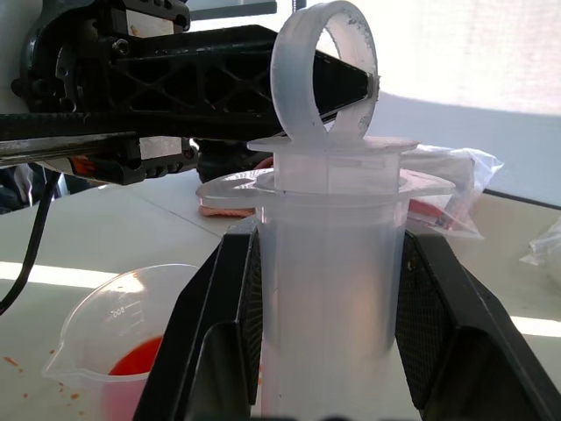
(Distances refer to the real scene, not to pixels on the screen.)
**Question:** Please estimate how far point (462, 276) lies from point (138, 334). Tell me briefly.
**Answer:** Close to 240 mm.

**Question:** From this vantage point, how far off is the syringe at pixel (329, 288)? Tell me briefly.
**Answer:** Close to 79 mm.

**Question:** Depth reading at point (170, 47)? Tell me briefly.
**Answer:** Estimated at 96 mm.

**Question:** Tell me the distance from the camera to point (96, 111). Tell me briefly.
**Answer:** Depth: 99 mm.

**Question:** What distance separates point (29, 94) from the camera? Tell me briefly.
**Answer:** Roughly 106 mm.

